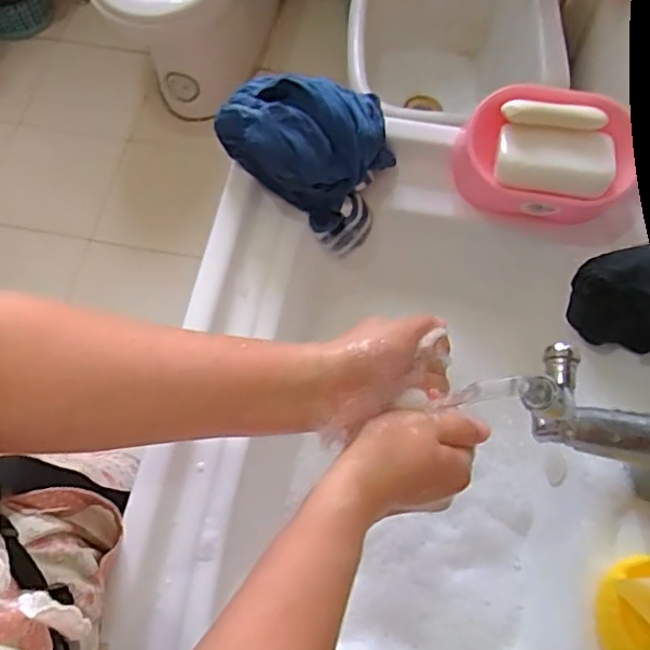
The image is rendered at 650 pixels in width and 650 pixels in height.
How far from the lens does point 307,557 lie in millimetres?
332

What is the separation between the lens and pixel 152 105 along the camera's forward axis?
166.4 cm

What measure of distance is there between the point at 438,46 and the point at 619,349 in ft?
3.304

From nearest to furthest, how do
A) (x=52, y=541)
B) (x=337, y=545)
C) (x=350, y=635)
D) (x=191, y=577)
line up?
1. (x=337, y=545)
2. (x=52, y=541)
3. (x=191, y=577)
4. (x=350, y=635)

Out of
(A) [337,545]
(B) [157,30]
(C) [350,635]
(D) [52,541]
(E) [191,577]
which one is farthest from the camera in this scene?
(B) [157,30]

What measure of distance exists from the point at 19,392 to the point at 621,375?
47.8 cm

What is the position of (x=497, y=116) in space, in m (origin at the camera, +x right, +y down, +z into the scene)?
(0.160, -0.194, 0.560)

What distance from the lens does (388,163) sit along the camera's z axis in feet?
1.939

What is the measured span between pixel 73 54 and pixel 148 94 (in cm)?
29.2

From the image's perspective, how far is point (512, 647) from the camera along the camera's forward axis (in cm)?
52.6

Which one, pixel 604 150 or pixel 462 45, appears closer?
pixel 604 150

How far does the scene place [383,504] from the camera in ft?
1.215

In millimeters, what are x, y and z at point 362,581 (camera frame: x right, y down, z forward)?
(33, 228, 539)

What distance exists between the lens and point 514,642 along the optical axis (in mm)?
527

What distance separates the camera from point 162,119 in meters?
1.641

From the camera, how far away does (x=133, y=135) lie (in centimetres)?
163.7

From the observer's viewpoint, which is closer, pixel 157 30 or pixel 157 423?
pixel 157 423

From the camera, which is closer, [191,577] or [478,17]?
[191,577]

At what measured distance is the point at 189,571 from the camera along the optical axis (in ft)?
1.529

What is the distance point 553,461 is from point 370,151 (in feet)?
1.087

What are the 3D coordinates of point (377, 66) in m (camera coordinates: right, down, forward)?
(0.119, -0.589, 1.378)

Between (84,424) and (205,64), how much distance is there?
52.36 inches

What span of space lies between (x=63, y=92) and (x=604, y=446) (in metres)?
1.737
